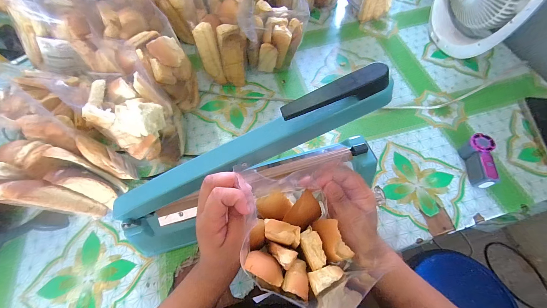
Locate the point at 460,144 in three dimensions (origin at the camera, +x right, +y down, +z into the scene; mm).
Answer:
(373, -19, 473)

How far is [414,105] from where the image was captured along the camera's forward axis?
20.71 inches

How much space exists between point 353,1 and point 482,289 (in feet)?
2.76

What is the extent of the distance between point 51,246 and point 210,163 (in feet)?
1.14

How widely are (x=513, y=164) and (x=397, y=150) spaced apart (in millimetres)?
217

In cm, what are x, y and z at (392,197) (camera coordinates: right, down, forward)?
(21.4, 7.8, 42.4)

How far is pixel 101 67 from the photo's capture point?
17.87 inches

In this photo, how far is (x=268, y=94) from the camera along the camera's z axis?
560mm

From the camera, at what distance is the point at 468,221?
399 millimetres

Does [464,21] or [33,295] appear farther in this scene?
[464,21]

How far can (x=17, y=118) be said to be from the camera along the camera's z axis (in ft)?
1.24

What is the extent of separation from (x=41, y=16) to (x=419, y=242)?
0.76 metres

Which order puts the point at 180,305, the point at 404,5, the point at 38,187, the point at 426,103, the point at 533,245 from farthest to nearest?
1. the point at 533,245
2. the point at 404,5
3. the point at 426,103
4. the point at 38,187
5. the point at 180,305

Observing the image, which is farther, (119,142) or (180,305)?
(119,142)

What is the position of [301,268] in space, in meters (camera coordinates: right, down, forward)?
(0.030, 0.123, 0.254)

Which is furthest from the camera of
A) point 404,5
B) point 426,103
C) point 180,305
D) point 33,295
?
point 404,5

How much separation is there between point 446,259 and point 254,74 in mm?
724

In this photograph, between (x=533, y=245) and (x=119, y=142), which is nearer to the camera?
(x=119, y=142)

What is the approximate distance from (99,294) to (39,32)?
1.557 feet

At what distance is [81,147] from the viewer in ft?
1.12

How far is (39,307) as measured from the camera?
358 mm

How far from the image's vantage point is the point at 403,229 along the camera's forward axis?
1.308ft

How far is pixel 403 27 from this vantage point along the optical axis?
0.64m
